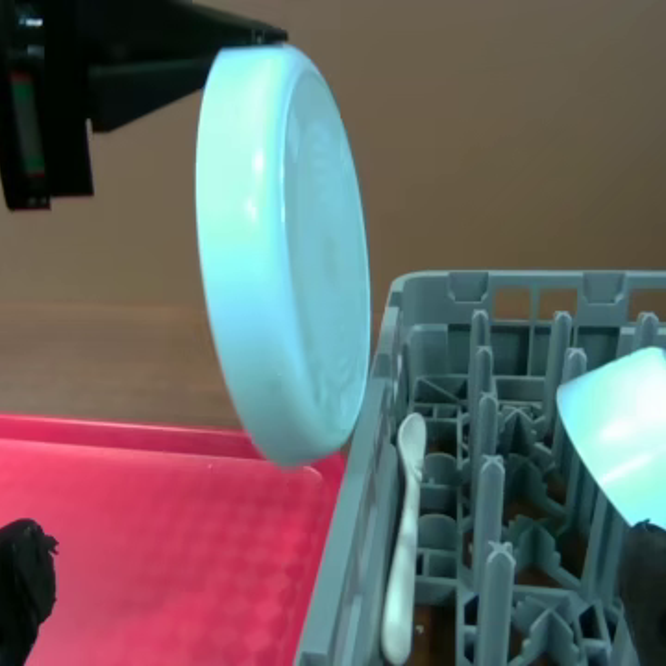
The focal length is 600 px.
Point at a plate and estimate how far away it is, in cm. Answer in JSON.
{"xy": [285, 259], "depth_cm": 19.3}
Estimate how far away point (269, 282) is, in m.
0.19
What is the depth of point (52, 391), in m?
0.54
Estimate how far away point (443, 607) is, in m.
0.31
